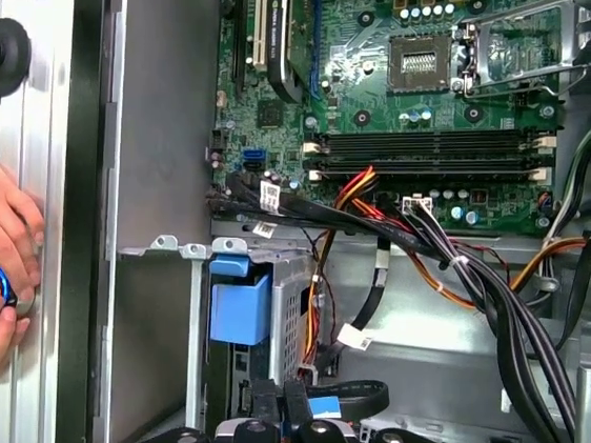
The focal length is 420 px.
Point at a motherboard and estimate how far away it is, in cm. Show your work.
Pixel: (403, 75)
Edges: (217, 105), (561, 105)
Size in the image = 561 − 217 = 344 px
True size ≈ 24.0 cm
Depth = focal length × true size ÷ size in the image = 420 × 24.0 ÷ 344 = 29.3 cm
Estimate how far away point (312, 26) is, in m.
0.302
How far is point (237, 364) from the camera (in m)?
0.195
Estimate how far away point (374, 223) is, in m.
0.245
